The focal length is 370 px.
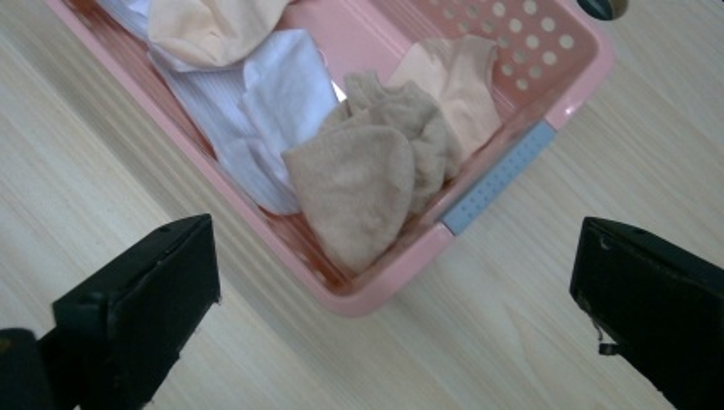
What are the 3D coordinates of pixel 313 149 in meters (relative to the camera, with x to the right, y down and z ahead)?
(-0.030, -0.034, 0.229)

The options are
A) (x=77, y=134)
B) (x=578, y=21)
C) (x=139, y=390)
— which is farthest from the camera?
(x=77, y=134)

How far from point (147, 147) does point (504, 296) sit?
0.265 metres

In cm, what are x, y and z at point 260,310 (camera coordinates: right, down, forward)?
(-6.5, 6.8, 23.9)

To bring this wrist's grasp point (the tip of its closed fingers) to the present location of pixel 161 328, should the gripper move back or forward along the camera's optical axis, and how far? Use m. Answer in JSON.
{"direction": "back", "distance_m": 0.043}

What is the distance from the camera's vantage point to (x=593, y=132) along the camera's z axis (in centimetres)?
28.8

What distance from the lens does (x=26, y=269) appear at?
0.751 ft

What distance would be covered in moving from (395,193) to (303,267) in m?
0.087

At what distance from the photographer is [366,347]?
9.48 inches

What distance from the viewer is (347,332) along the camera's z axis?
241 millimetres

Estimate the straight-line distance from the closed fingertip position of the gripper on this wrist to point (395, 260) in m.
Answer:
0.062

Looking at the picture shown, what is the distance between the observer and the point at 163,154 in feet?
0.824

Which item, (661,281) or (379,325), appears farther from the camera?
(379,325)

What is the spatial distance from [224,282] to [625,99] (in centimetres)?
33.4

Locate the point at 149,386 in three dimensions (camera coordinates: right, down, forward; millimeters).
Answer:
(-38, 33, 66)

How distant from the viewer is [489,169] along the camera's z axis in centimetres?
18.8

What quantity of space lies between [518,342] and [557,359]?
0.098ft

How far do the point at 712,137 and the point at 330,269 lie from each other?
0.322 m

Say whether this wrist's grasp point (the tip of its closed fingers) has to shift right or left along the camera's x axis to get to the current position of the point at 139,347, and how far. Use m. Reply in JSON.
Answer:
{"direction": "left", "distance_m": 0.046}

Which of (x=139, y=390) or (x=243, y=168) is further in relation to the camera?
(x=243, y=168)

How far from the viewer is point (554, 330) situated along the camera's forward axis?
0.839ft

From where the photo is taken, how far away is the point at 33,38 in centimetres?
25.8

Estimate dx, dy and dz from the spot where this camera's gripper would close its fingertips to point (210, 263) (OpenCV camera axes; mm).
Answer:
(-45, 8, -24)

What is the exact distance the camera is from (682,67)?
306mm

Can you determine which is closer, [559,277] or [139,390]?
[139,390]

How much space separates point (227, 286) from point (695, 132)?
1.235 feet

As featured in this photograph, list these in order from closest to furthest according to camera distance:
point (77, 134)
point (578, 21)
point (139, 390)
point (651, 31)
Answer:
point (139, 390), point (578, 21), point (77, 134), point (651, 31)
